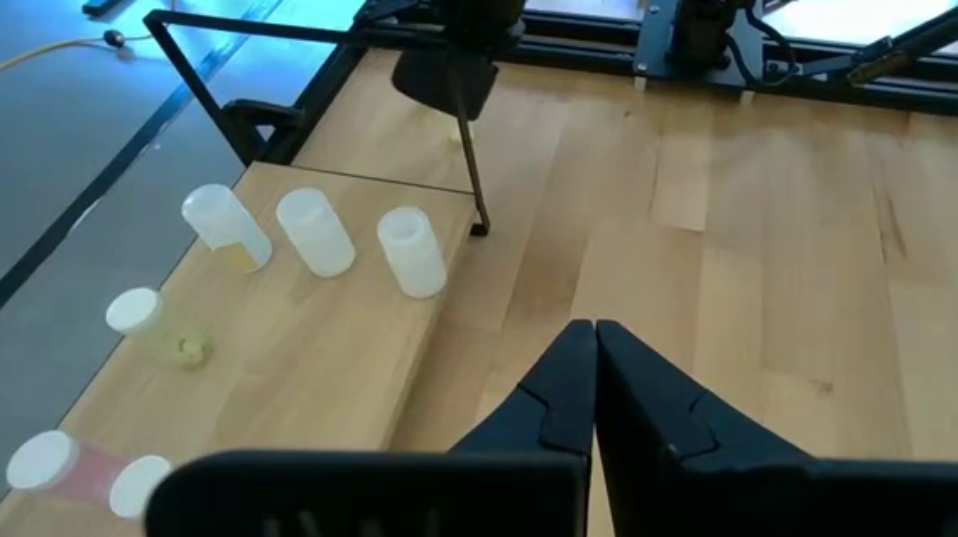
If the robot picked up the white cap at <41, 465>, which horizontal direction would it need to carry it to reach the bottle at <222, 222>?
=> Right
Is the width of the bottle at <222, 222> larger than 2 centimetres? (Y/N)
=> Y
